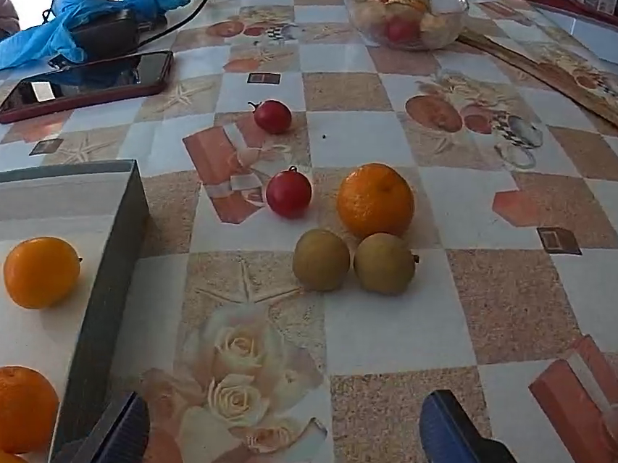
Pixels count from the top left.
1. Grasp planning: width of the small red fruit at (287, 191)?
23mm.
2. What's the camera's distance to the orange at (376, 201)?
193mm.
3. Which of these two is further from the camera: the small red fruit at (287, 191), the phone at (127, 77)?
The phone.
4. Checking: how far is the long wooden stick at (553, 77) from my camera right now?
331mm.
